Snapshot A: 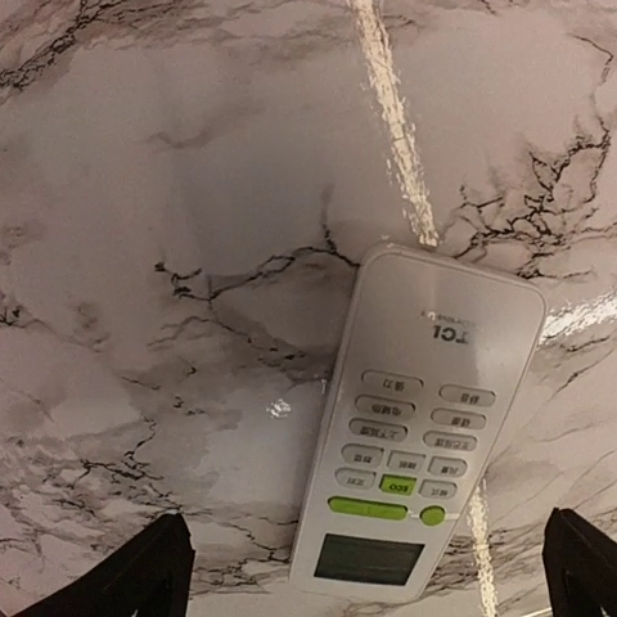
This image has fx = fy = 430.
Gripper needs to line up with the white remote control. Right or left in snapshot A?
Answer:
Right
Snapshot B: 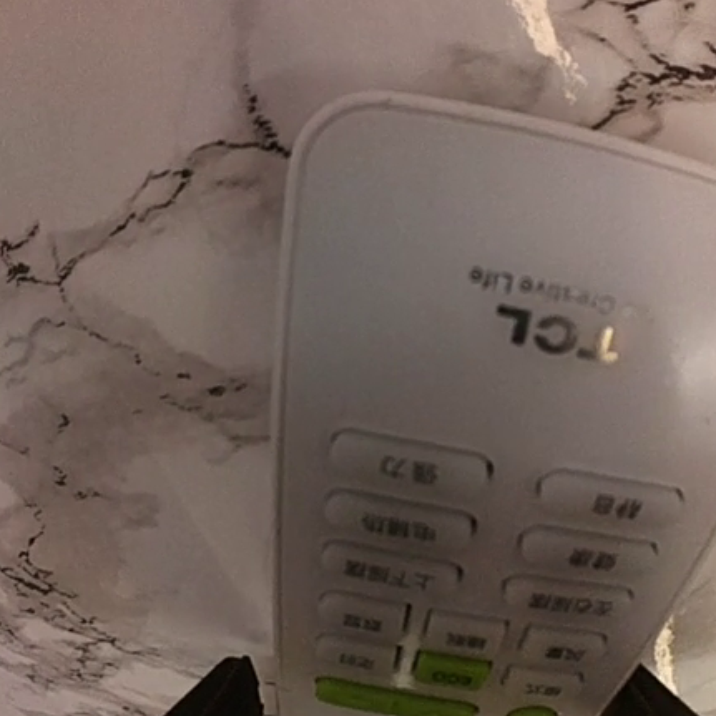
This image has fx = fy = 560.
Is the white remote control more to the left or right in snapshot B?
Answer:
Right
